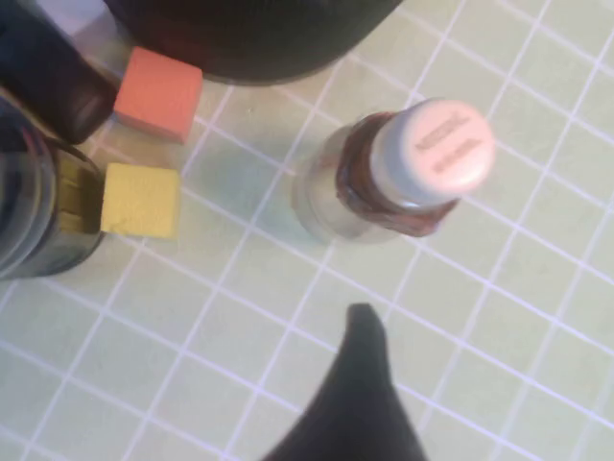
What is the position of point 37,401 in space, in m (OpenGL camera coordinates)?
(-0.137, -0.087, -0.307)

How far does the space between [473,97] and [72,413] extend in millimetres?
301

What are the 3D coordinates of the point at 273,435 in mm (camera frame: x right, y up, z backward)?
(-14, -111, -323)

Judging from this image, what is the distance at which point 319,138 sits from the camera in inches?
13.78

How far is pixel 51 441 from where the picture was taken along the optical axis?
305mm

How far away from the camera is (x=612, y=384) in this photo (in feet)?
1.170

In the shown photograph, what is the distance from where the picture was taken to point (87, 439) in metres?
0.308

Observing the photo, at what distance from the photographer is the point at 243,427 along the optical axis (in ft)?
1.053

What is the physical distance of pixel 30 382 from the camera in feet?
1.008

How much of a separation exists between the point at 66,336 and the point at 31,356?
0.020 m

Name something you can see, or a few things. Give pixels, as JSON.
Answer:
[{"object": "orange block", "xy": [158, 93]}]

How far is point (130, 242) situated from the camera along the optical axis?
1.067 ft

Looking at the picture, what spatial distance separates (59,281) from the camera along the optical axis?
0.316 metres
